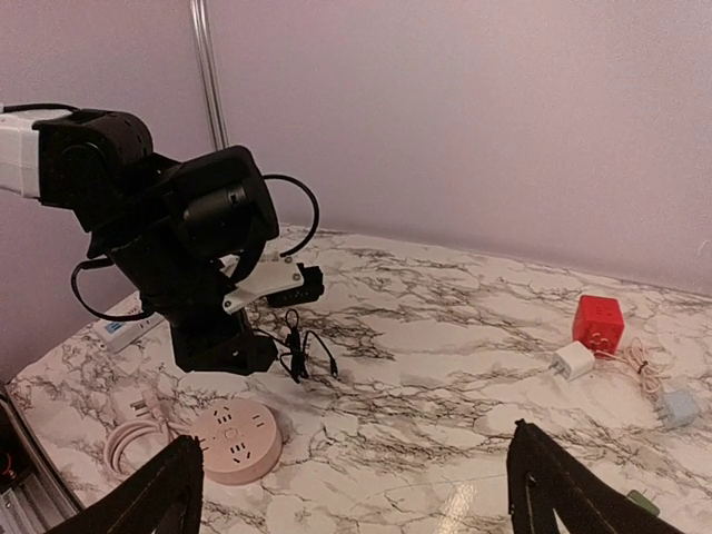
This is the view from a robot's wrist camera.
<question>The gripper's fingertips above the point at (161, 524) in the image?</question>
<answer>yes</answer>
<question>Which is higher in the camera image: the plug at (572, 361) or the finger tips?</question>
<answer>the plug at (572, 361)</answer>
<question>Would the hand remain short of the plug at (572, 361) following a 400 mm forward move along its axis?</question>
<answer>no</answer>
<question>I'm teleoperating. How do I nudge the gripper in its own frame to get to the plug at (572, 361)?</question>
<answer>277 mm right / 196 mm down / 249 mm forward</answer>
